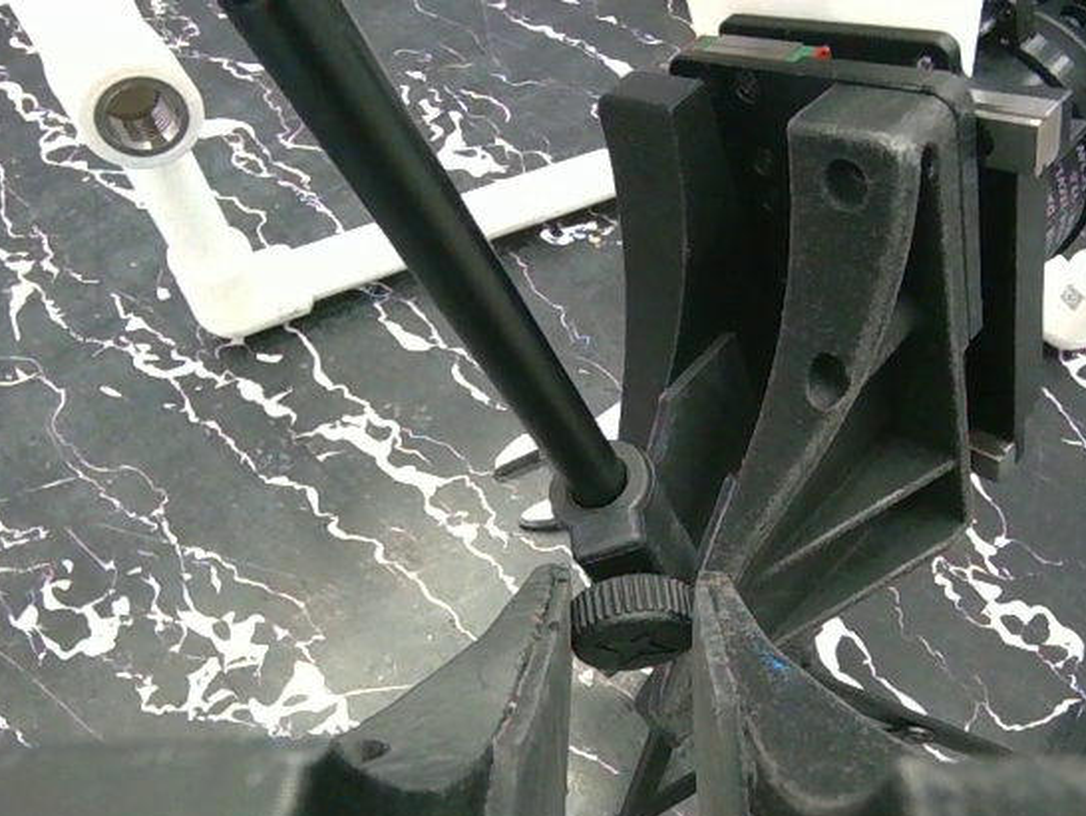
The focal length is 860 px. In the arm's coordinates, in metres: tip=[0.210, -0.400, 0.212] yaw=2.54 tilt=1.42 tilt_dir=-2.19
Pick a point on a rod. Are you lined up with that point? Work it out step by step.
Rod: at (361, 128)
Where the gripper would land if lowered straight down: (633, 588)
Offset right in the image ~ -0.035 m
Offset up in the image ~ 0.019 m
Image right, in the arm's axes = (cos(yaw), sin(yaw)) = (cos(2.54), sin(2.54)) = (-0.824, 0.566)
Image up, in the arm's axes = (-sin(yaw), cos(yaw)) = (-0.566, -0.824)
Move = offset right * image right + offset up * image up = -0.035 * (-0.824, 0.566) + 0.019 * (-0.566, -0.824) = (0.018, -0.035) m
Goal = tip + move = (0.210, -0.400) + (0.018, -0.035) = (0.228, -0.435) m
Distance to move = sqrt(0.018**2 + (-0.035)**2) = 0.039 m
Lined up (within 0.02 m)? 0.039 >= 0.02, so no
